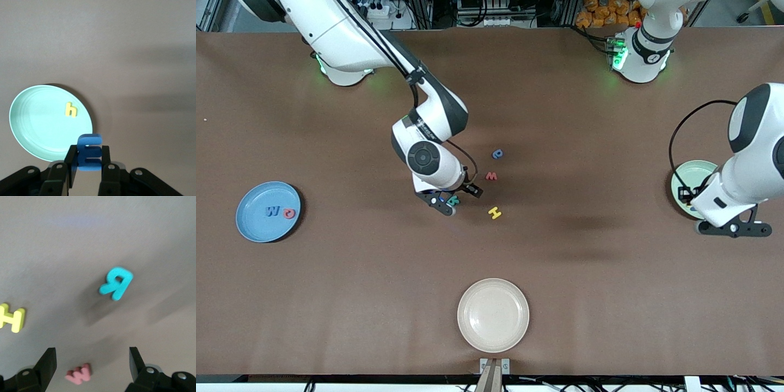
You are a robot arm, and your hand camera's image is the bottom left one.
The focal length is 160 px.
Q: The teal letter @ <116, 283>, left or right of the fingertips, and how much? I need it in centimetres.
A: From here, 2.6 cm right.
Q: How much further along its pointing direction must the tool tip go to reach the level of the teal letter @ <116, 283>? I need it in centimetres.
A: 1.7 cm or so.
Q: on the wrist cam picture how far up or down is the teal letter @ <116, 283> from where the fingers aim
I need it in centimetres.
A: Shift 7.0 cm up to line up.
